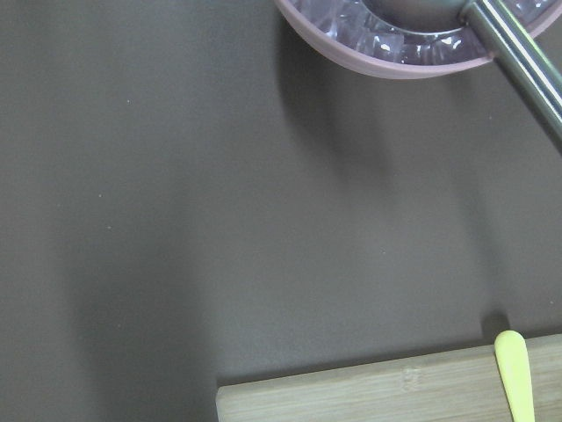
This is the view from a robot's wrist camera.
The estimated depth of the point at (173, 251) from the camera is 0.311 meters.
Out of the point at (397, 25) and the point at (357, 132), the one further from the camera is the point at (357, 132).
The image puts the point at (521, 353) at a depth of 0.294 meters.
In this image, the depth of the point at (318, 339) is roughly 0.312 meters.
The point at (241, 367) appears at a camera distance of 0.312 meters.
